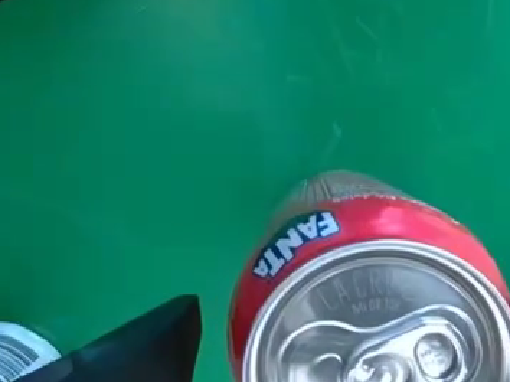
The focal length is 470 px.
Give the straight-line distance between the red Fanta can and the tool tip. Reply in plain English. Straight-line range from the fingertips to the red Fanta can: 2.1 centimeters.
